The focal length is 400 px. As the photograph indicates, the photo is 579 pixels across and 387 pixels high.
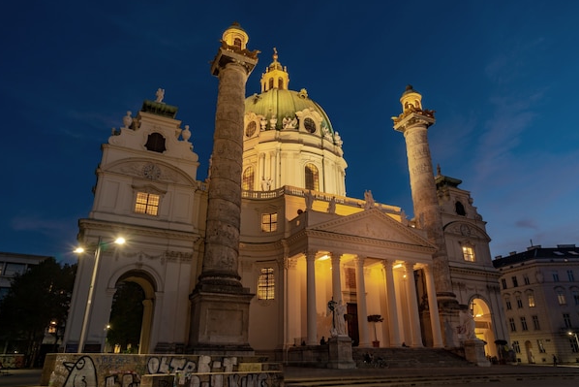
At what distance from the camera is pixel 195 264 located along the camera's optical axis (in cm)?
2898

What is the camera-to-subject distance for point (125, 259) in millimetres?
26295

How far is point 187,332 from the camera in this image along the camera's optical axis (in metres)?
26.6

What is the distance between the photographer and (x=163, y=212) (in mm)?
28299

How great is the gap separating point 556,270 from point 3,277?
82422 mm

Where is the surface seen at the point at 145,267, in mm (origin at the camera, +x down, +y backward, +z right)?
(4903, -26608, -9589)

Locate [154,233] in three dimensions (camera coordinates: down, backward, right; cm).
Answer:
(272, -2737, -927)

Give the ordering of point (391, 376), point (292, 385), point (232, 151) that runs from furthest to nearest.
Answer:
1. point (232, 151)
2. point (391, 376)
3. point (292, 385)

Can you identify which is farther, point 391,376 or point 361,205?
point 361,205

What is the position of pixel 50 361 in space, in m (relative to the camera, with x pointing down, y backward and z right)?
(4.58, -10.93, -6.53)

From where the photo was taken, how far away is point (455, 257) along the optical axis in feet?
131

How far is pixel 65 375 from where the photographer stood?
35.6 feet

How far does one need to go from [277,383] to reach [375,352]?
1571cm

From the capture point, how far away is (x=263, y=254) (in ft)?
107

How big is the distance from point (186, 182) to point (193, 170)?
4.03 feet

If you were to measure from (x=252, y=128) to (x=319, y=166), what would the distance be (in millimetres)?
9149

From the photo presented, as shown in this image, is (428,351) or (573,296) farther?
(573,296)

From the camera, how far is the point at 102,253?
84.0 ft

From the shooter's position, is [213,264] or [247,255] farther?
[247,255]

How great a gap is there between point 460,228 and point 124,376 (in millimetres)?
37479

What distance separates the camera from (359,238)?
30263 millimetres

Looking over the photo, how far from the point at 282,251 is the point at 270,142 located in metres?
16.0

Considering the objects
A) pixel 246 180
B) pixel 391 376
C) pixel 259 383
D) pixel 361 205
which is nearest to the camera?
pixel 259 383
